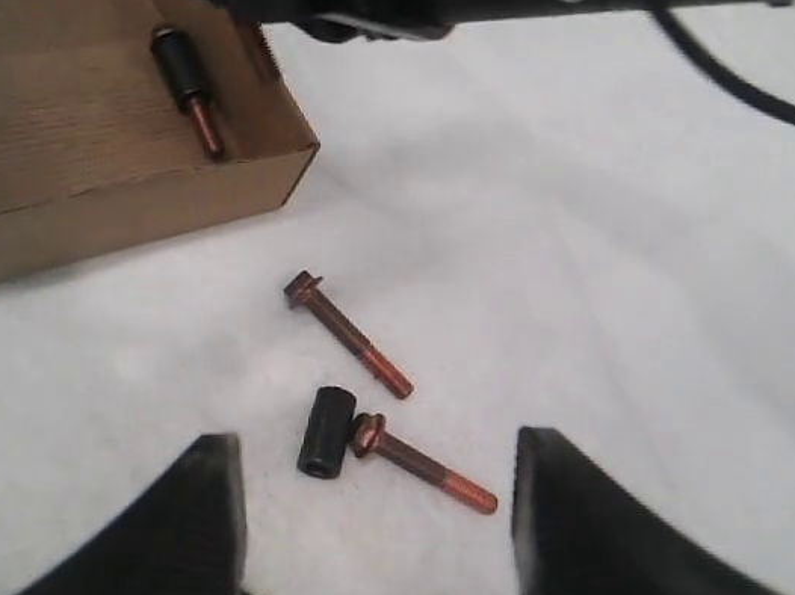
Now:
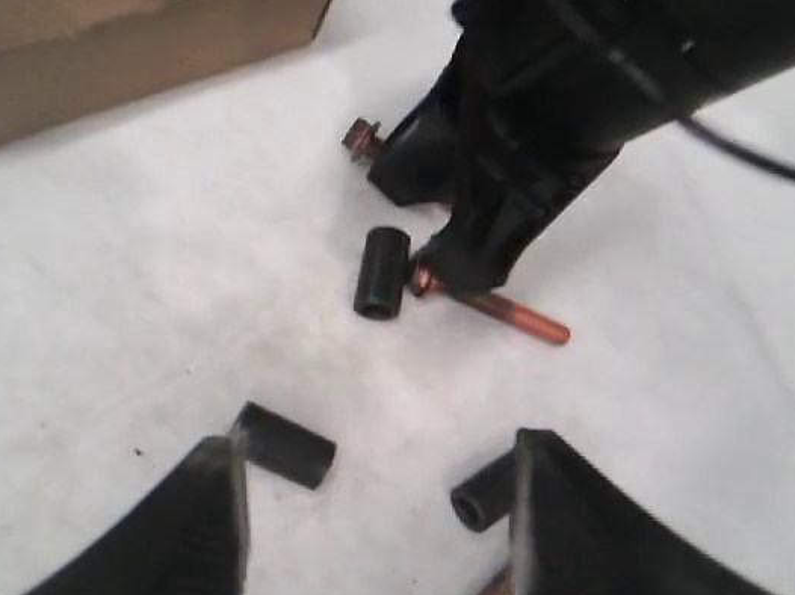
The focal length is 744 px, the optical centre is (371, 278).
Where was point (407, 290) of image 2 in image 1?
[349, 451]
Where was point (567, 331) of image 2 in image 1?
[495, 500]
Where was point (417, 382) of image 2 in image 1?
[352, 544]
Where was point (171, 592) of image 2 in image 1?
on the gripper
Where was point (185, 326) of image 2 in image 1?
[135, 475]
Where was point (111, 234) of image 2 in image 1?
[75, 379]
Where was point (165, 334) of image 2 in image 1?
[115, 482]
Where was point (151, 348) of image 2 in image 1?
[100, 495]
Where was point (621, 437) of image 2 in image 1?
out of view
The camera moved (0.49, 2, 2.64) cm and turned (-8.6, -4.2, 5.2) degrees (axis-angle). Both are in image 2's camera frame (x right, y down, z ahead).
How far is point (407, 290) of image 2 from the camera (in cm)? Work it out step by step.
In image 1: (349, 451)
Lens distortion: small
Without the rotation = (349, 451) rotated by (8.6, 4.2, -5.2) degrees = (414, 335)
Disparity in y = 335 − 290 = 45 px
Pixels from centre = 335 − 278 = 57 px
Depth = (focal length × move down − pixels from centre × move ahead) / disparity = (744 × 2 − 57 × 2.64) / 45 = (1488 − 150.48) / 45 = 1337.52 / 45 = 29.7 cm
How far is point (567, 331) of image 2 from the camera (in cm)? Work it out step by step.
In image 1: (495, 500)
Lens distortion: small
Without the rotation = (495, 500) rotated by (8.6, 4.2, -5.2) degrees = (561, 371)
Disparity in y = 371 − 331 = 40 px
Pixels from centre = 371 − 278 = 93 px
Depth = (focal length × move down − pixels from centre × move ahead) / disparity = (744 × 2 − 93 × 2.64) / 40 = (1488 − 245.52) / 40 = 1242.48 / 40 = 31.1 cm
